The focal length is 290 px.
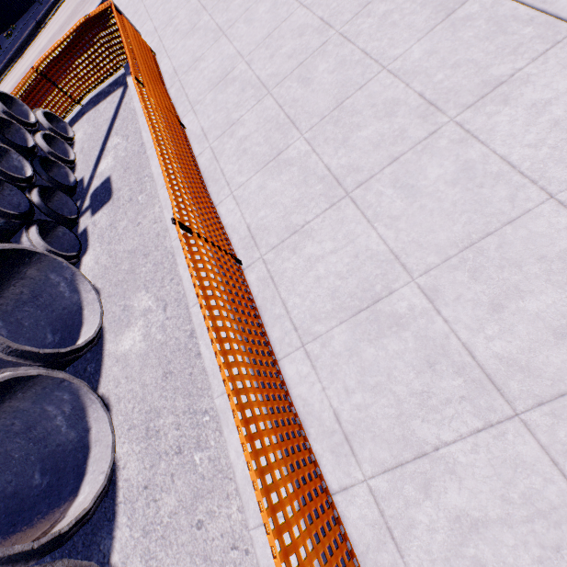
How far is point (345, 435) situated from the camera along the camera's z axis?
2616 mm

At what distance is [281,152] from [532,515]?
428 centimetres

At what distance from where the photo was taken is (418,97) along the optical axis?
3.31m

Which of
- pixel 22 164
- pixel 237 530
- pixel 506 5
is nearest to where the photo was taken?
pixel 237 530

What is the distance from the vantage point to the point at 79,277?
17.0 feet

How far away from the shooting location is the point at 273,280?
347cm

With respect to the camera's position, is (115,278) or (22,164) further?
(22,164)

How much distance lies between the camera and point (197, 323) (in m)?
3.82

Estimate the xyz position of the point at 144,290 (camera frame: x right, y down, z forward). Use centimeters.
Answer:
(-225, 12, 476)

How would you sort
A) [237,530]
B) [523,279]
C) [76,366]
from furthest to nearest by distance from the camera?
1. [76,366]
2. [237,530]
3. [523,279]

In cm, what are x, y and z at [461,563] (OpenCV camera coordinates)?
(123, 193, 204)

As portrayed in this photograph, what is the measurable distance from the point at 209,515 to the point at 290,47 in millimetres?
6470

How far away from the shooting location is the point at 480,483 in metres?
2.12

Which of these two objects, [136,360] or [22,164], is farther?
[22,164]

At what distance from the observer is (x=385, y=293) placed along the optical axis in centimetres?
283

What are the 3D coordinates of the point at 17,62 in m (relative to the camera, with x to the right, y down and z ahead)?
(-14.63, -12.21, 16.07)

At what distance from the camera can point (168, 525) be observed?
10.8ft

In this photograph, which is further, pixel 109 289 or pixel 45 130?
pixel 45 130

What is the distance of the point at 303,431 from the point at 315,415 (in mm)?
182

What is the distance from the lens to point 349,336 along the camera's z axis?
9.38 ft

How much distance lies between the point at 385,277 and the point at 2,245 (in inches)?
209

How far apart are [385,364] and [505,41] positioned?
11.5 feet

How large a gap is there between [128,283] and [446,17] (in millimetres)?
5763
